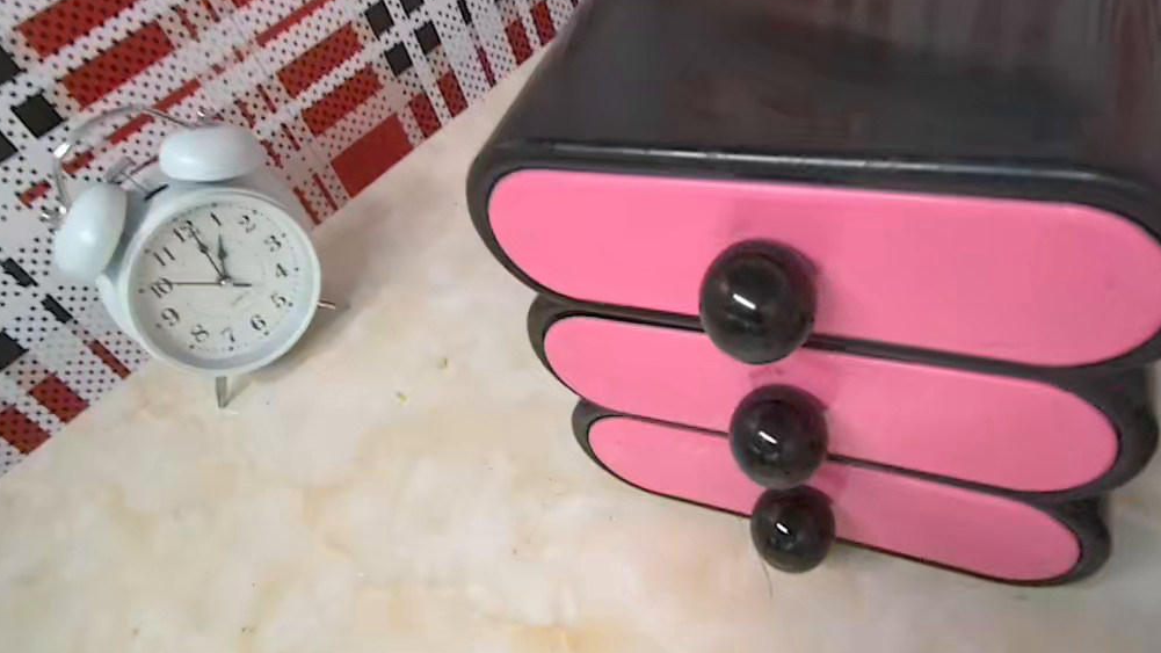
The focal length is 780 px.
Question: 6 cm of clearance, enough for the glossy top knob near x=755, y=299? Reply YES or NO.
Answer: YES.

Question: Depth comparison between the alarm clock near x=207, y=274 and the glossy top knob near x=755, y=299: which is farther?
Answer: The alarm clock.

